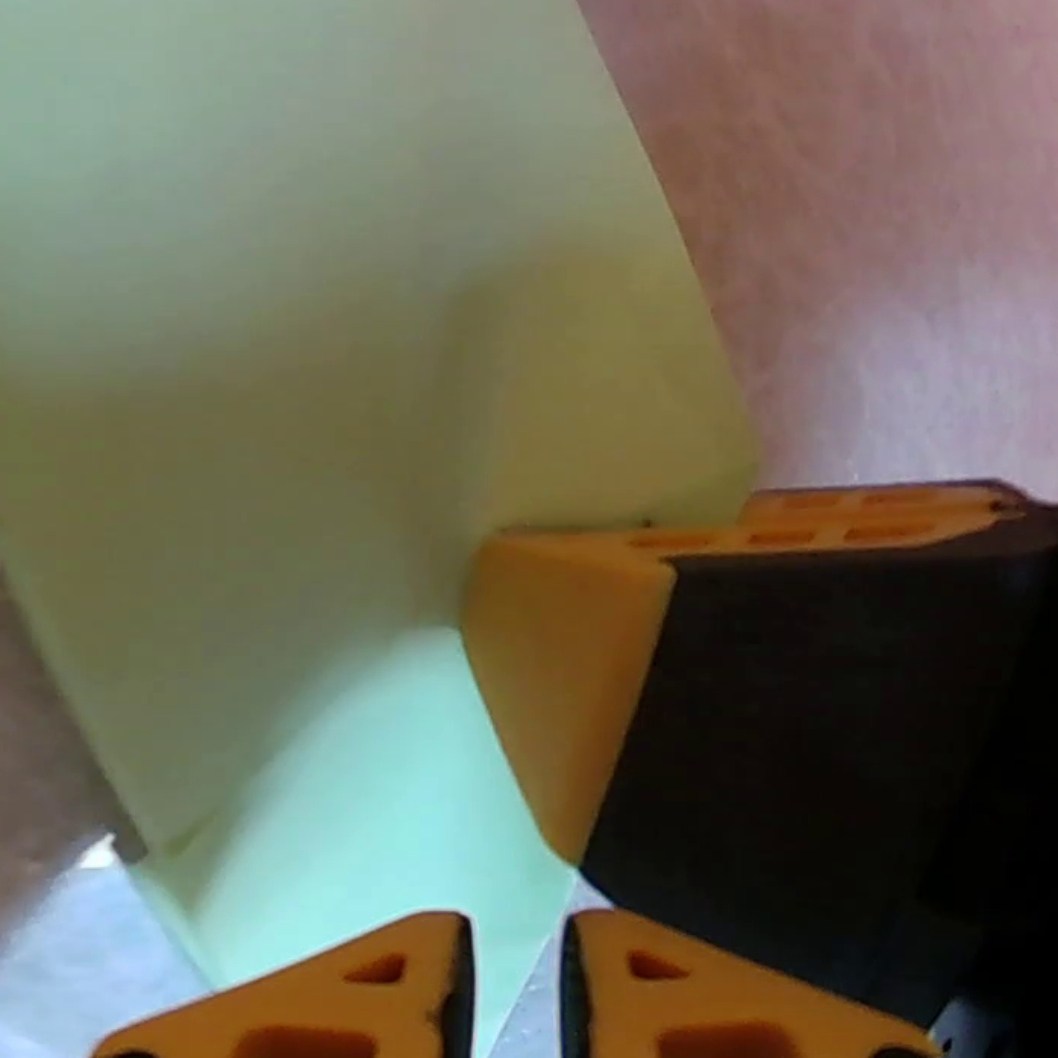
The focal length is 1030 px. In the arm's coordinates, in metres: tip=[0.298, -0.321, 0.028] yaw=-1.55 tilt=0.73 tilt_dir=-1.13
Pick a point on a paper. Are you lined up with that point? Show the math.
Paper: pixel (287, 231)
Where the gripper would land if lowered straight down: (271, 775)
Error right in the image ≈ 0.007 m
Error up in the image ≈ 0.062 m
Image right, in the arm's axes = (cos(yaw), sin(yaw)) = (cos(-1.55), sin(-1.55)) = (0.021, -1.000)
Image up, in the arm's axes = (-sin(yaw), cos(yaw)) = (1.000, 0.021)
Move = error right × image right + error up × image up = 0.007 × (0.021, -1.000) + 0.062 × (1.000, 0.021) = (0.062, -0.006) m
Goal = tip + move = (0.298, -0.321) + (0.062, -0.006) = (0.360, -0.327) m
Distance to move = √(0.062² + (-0.006)²) = 0.062 m
Lined up (within 0.02 m)? 0.062 ≥ 0.02, so no
